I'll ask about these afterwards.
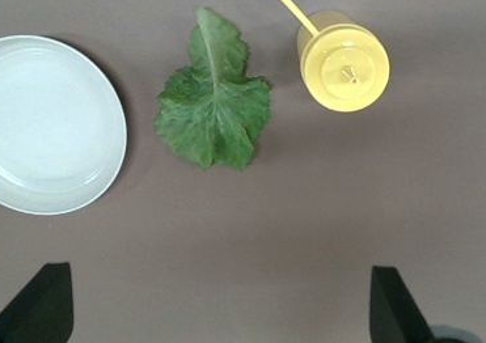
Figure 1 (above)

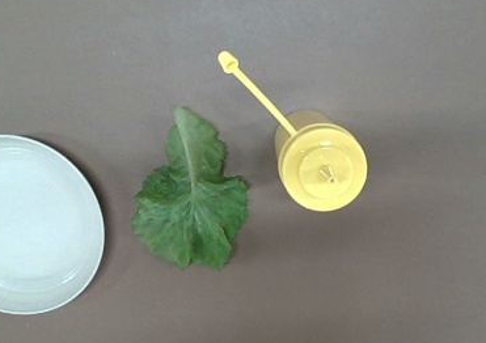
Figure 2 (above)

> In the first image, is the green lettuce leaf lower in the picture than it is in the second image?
No.
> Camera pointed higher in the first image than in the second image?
No.
